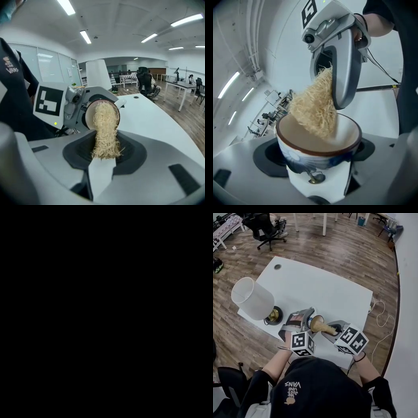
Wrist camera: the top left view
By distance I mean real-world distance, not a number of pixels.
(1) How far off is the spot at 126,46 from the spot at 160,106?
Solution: Approx. 4.41 metres
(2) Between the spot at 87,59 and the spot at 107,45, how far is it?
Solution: Approx. 1.68 metres
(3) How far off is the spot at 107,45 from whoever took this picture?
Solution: Approx. 3.18 metres
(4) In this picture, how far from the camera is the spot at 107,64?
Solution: Approx. 4.43 metres
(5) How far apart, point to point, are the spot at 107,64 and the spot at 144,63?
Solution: Approx. 3.35 metres
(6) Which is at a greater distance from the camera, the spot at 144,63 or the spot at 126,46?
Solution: The spot at 144,63
